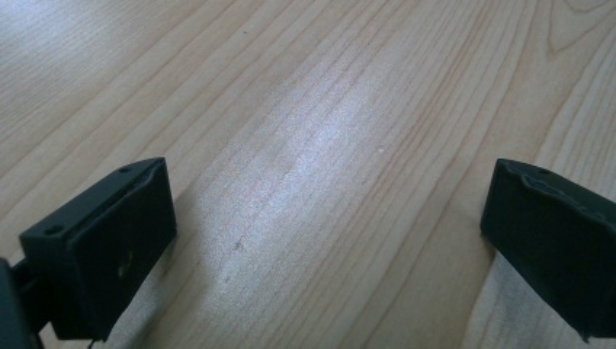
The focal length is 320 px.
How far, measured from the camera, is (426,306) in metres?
0.088

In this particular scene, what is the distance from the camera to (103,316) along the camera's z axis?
0.061 m

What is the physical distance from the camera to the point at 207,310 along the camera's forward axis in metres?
0.087

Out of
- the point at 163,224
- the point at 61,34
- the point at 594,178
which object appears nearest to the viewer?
the point at 163,224

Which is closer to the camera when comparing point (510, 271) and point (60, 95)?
point (510, 271)

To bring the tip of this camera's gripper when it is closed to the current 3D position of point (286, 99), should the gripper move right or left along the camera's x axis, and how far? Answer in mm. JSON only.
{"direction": "left", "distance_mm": 18}

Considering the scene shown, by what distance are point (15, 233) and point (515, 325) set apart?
14.8cm

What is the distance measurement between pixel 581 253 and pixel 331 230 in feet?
0.191

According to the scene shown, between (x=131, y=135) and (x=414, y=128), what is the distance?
0.321 ft

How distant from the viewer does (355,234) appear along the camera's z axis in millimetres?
96

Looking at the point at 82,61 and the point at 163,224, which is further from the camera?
the point at 82,61

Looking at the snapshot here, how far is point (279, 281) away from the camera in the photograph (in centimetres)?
9.1

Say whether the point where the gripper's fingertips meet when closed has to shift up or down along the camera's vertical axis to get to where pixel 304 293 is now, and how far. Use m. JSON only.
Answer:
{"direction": "down", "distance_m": 0.032}

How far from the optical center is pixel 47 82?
0.379ft

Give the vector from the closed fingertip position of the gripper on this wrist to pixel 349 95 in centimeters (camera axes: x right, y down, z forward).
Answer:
(0.5, -3.1, 0.4)

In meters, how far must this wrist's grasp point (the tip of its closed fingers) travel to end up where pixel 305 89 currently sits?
0.035

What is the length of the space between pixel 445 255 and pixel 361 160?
0.039 meters

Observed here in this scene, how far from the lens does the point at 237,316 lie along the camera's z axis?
0.087 meters

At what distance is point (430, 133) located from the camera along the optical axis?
0.110 m

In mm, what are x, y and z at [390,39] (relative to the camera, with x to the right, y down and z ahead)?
(33, -54, 126)

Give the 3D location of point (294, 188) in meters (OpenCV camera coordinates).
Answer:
(-0.004, 0.004, 0.101)

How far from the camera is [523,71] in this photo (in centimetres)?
12.0

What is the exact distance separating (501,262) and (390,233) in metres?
0.034

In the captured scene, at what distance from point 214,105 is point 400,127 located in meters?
0.066

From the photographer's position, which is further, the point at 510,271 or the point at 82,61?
the point at 82,61

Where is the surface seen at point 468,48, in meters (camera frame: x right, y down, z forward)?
(0.064, -0.050, 0.124)

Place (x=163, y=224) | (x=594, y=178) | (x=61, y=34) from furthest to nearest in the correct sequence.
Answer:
(x=61, y=34) > (x=594, y=178) > (x=163, y=224)
